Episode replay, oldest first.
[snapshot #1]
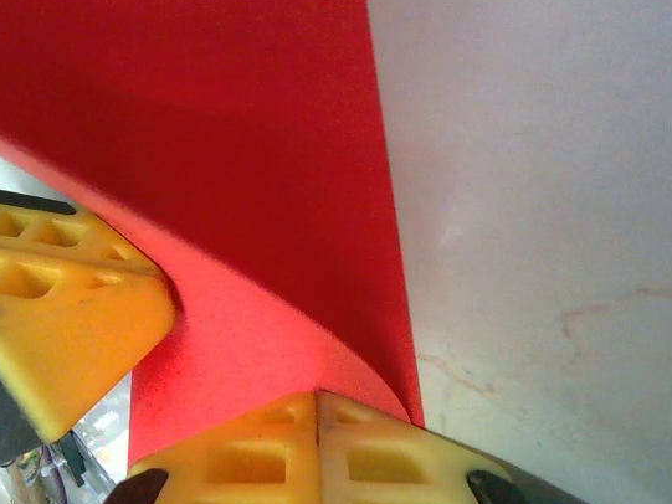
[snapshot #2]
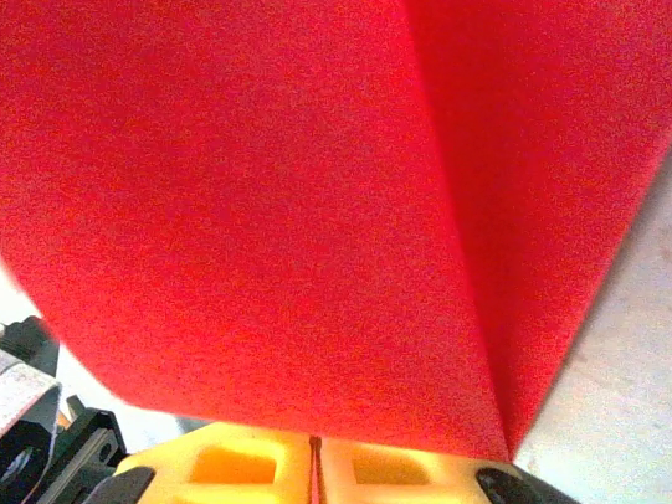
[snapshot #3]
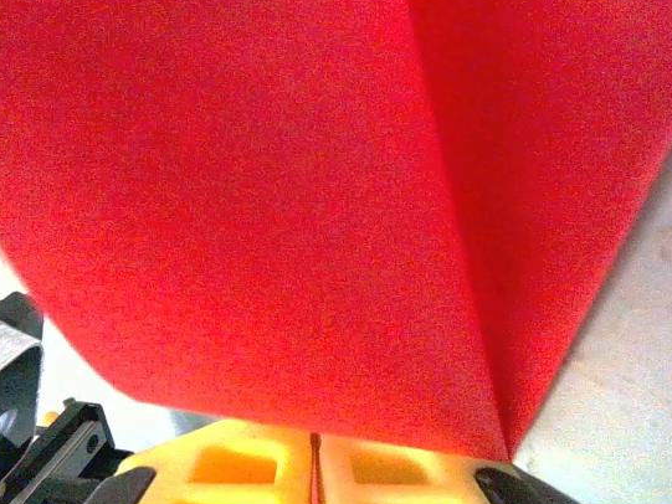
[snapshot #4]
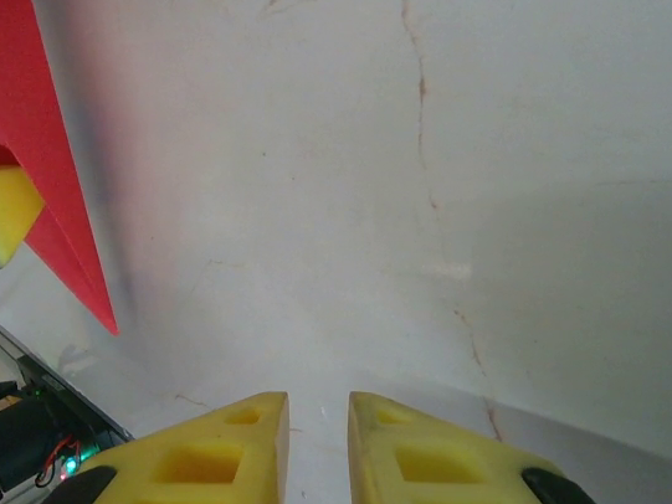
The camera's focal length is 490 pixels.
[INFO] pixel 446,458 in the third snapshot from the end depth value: 6.9 centimeters
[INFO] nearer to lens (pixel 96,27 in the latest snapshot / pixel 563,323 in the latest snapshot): Pixel 563,323 in the latest snapshot
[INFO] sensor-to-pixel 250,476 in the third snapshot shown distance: 7.4 centimeters
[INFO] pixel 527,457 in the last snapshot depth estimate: 6.9 centimeters
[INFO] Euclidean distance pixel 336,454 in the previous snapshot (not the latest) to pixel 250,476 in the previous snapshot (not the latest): 1.5 centimeters
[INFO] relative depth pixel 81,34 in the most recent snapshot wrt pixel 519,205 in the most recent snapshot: 8.6 centimeters
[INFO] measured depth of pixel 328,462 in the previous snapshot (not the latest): 6.6 centimeters
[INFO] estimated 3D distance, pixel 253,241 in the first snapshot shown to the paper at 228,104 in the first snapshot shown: 2.4 centimeters
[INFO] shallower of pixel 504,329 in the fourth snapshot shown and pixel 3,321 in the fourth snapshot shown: Pixel 504,329 in the fourth snapshot shown
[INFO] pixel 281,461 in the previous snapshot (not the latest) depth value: 6.8 centimeters
